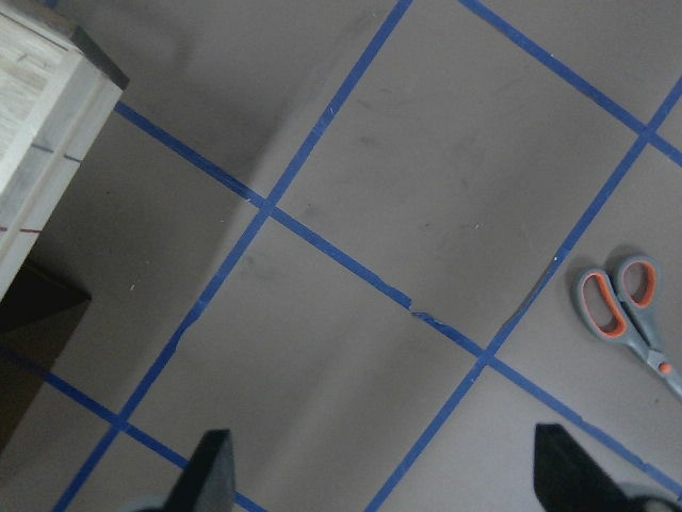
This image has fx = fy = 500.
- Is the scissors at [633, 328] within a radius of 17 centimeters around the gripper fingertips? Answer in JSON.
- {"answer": false}
